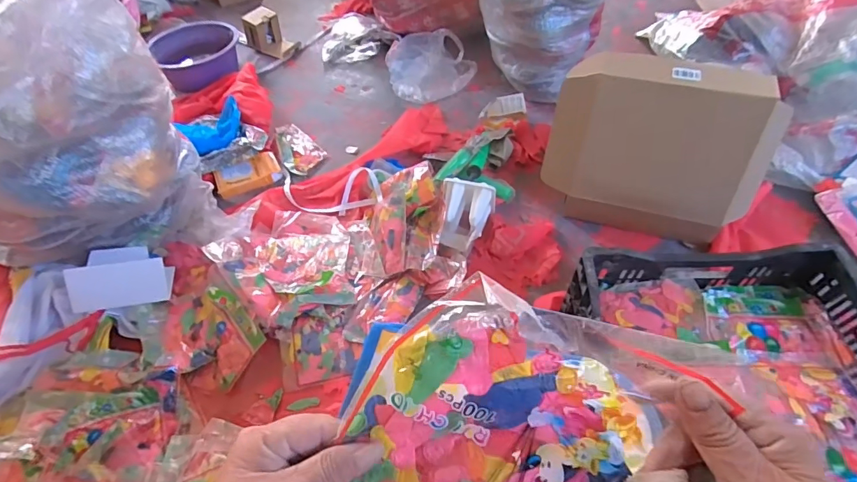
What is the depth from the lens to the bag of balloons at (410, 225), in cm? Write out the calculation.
Edges: (405, 168), (405, 270)
Physical size across the line of sight ~ 22.4 cm
Size in pixels = 270 - 168 = 102 px
Focal length ~ 450 px
Distance = focal length * physical size / size in pixels = 450 * 22.4 / 102 = 98.8 cm
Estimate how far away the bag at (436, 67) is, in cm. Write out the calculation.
Edges: (386, 65), (477, 65)
Physical size across the line of sight ~ 28.8 cm
Size in pixels = 477 - 386 = 91 px
Distance = focal length * physical size / size in pixels = 450 * 28.8 / 91 = 142.4 cm
